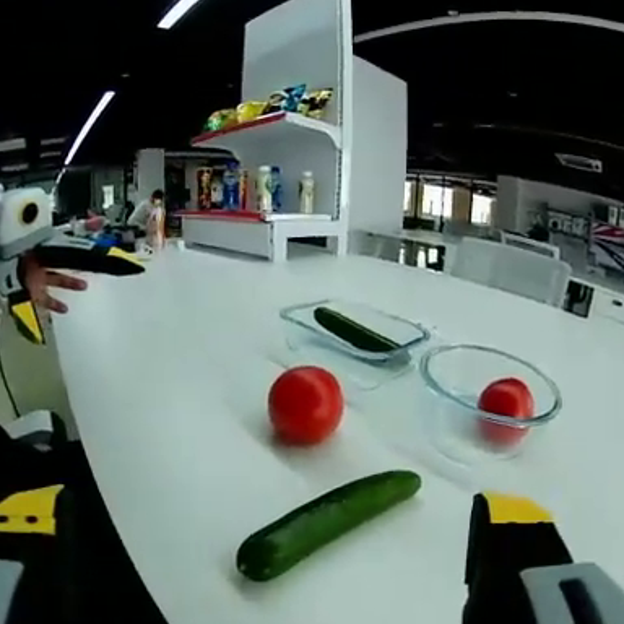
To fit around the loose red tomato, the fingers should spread 0.07 meters.
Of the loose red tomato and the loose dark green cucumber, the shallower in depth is the loose dark green cucumber.
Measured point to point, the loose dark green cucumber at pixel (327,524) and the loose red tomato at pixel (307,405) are 0.12 meters apart.
